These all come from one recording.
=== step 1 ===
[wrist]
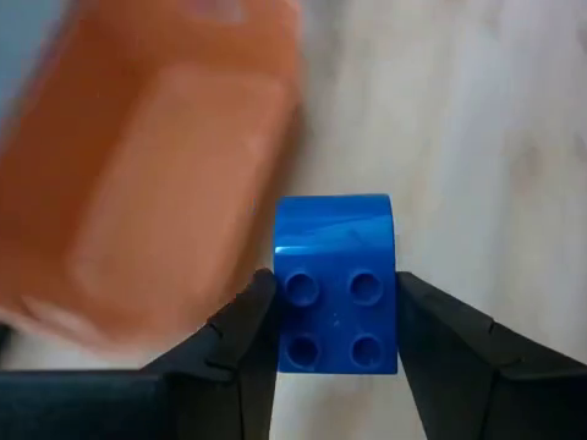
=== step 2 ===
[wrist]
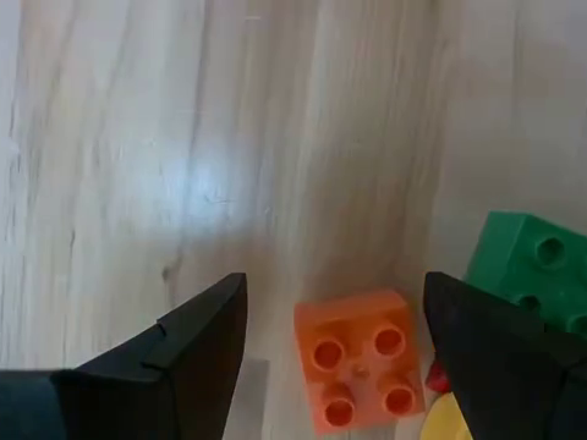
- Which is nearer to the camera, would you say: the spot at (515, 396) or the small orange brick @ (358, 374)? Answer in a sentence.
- Of the spot at (515, 396) and the small orange brick @ (358, 374), the one in front from the camera's view is the spot at (515, 396).
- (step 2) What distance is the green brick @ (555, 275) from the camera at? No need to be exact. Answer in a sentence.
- The picture puts the green brick @ (555, 275) at a depth of 105mm.
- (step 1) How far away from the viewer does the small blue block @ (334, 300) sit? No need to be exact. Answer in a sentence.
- The distance from the camera to the small blue block @ (334, 300) is 99mm.
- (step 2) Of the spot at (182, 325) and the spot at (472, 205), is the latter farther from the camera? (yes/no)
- Yes.
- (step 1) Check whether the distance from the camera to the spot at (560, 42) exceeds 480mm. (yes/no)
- No.
